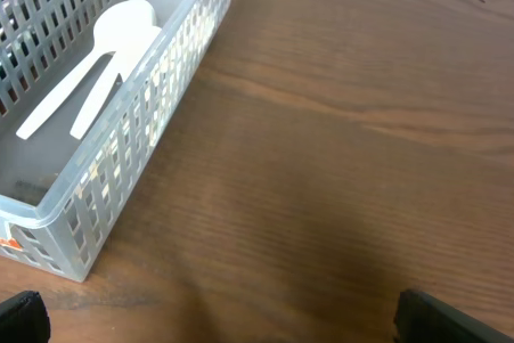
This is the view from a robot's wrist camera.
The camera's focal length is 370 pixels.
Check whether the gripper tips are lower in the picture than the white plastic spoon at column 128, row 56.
yes
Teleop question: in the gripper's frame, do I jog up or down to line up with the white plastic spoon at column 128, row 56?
up
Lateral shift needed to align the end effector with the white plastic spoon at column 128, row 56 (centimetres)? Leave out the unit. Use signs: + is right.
-7.4
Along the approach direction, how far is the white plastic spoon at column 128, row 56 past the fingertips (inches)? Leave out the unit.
10.0
